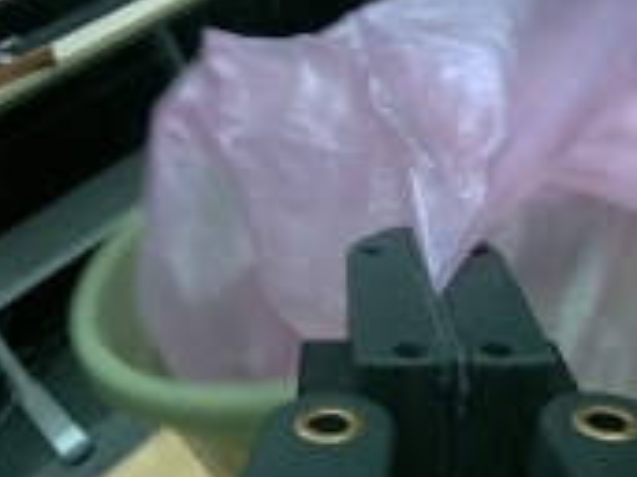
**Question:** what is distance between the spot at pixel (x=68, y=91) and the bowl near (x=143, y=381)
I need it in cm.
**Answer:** 191.9 cm.

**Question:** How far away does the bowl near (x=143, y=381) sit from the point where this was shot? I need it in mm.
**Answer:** 201 mm.

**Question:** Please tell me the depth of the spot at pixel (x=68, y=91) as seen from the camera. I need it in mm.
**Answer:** 1996 mm.

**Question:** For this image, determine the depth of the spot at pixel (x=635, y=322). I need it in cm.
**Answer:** 17.3 cm.

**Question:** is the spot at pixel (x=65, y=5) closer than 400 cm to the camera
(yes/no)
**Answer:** Yes.

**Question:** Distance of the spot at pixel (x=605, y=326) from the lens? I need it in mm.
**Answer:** 173 mm.

